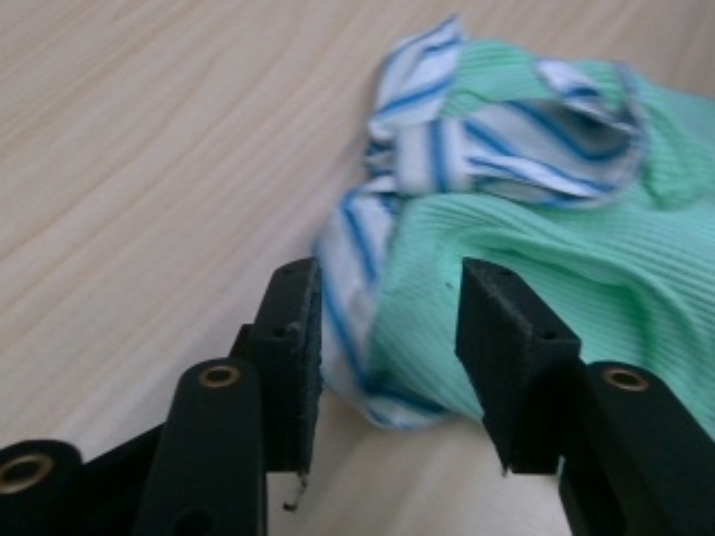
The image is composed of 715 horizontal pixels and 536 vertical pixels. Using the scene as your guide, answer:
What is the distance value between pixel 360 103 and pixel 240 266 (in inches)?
3.05

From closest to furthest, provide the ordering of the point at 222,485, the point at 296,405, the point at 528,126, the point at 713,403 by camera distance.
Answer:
the point at 222,485 < the point at 296,405 < the point at 713,403 < the point at 528,126

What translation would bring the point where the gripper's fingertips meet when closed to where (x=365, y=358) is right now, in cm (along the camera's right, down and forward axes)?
(-0.6, 1.5, 0.9)

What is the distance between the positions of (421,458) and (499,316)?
0.07m

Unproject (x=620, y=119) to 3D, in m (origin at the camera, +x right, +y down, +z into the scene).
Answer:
(0.089, -0.050, 0.165)

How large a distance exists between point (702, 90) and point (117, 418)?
0.24 m

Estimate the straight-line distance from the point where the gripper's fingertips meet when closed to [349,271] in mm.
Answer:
21

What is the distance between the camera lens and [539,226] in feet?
0.44

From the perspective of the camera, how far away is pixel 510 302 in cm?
8.2

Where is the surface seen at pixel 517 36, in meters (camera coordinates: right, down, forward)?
(0.065, -0.095, 0.199)

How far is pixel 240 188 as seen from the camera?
0.536 feet

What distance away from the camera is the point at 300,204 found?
0.531 feet

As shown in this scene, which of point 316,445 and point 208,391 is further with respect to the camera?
point 316,445

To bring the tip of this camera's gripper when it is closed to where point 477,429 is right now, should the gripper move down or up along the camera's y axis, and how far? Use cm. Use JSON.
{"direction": "down", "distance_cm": 3.7}

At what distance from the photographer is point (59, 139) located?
0.552 feet

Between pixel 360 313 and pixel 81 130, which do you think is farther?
pixel 81 130

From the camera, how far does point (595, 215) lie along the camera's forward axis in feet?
0.47

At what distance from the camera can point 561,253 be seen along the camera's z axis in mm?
131

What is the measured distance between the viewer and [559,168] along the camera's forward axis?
15.5cm

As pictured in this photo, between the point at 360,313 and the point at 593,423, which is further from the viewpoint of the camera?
the point at 360,313

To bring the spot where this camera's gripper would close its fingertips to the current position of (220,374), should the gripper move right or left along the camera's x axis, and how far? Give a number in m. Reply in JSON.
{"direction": "left", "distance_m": 0.028}

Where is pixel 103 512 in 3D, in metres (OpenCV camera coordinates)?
(-0.031, 0.030, 0.059)

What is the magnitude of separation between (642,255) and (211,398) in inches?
4.38

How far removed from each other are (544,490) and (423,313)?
0.06 metres

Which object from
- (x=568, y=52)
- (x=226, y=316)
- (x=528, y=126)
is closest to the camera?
(x=226, y=316)

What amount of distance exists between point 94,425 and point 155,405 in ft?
0.05

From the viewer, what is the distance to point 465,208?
14.2 cm
